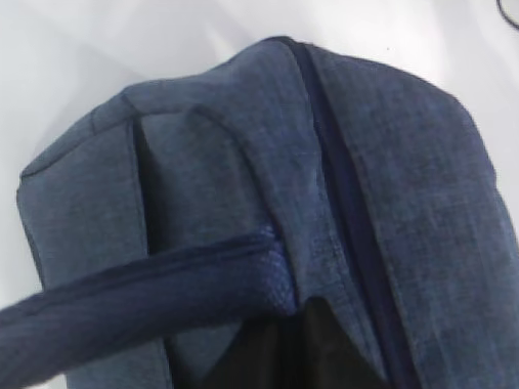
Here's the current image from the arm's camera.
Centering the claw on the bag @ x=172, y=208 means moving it 3.4 cm left and 1.8 cm up.
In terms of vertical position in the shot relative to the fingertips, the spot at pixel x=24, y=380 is further down.
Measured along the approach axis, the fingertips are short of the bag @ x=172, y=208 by 3.6 cm.
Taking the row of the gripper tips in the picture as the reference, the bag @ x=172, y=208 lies above it.
